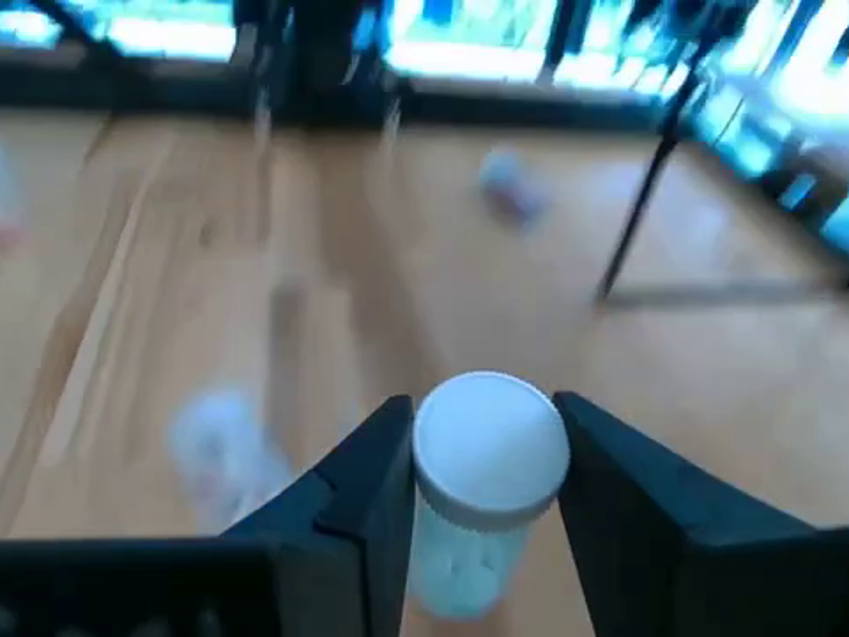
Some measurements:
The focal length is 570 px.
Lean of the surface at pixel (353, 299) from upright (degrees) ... 90
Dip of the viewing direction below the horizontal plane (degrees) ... 41
